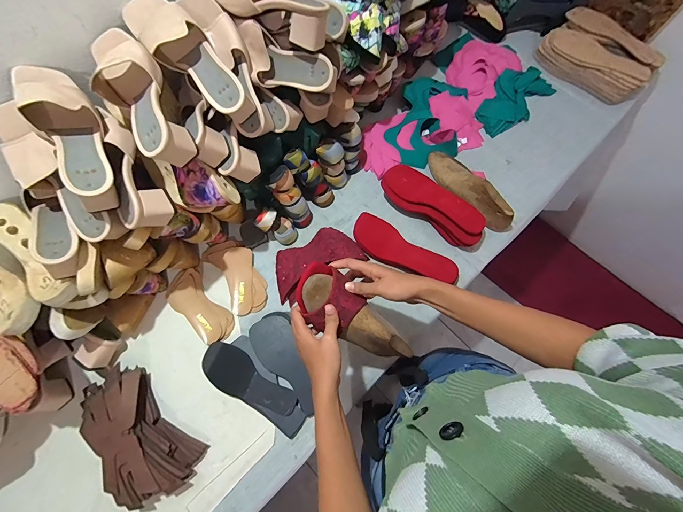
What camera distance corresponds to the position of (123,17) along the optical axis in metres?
0.488

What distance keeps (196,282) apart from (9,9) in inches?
19.12

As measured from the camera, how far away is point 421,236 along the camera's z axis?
705 millimetres

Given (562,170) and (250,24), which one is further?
(562,170)

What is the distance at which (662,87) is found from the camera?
2.645ft

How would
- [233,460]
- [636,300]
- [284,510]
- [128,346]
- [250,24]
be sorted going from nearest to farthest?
[250,24] < [233,460] < [128,346] < [284,510] < [636,300]

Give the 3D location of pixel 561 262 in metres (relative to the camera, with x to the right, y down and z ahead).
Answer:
(1.004, 0.028, 1.408)

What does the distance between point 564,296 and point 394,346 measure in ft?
4.259

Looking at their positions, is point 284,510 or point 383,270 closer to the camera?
point 383,270

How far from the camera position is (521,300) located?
1.467 m

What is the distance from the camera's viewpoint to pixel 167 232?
0.539 metres

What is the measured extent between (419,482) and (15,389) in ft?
2.029

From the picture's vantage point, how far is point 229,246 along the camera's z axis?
712mm

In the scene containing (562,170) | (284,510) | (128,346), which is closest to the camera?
(128,346)

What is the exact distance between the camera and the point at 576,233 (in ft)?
4.384

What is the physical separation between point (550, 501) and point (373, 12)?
71.5cm

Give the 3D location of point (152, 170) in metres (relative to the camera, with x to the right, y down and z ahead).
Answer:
(-0.353, -0.160, 0.577)

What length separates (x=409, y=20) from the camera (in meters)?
0.685

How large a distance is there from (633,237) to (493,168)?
0.826 metres

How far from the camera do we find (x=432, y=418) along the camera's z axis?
32.5cm

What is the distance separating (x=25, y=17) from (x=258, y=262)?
507 mm

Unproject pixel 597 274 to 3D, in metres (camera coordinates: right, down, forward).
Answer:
(1.134, 0.082, 1.371)

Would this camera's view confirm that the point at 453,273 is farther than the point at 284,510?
No
